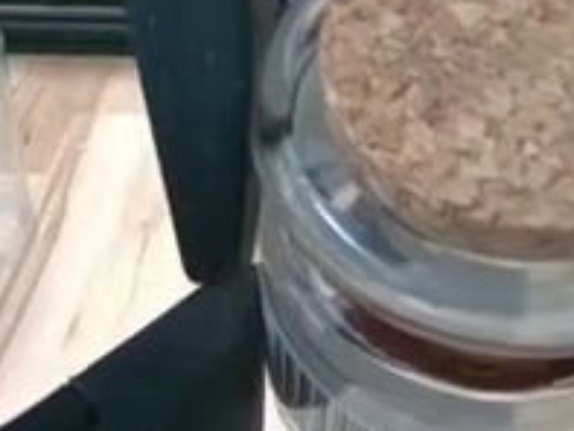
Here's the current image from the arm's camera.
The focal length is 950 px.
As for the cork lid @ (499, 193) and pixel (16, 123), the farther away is pixel (16, 123).
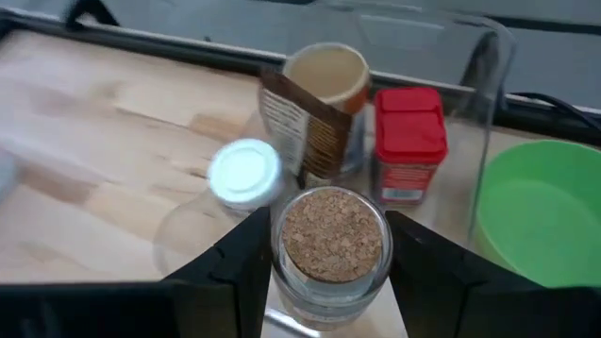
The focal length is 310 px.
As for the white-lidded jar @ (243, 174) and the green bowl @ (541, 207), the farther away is the green bowl.
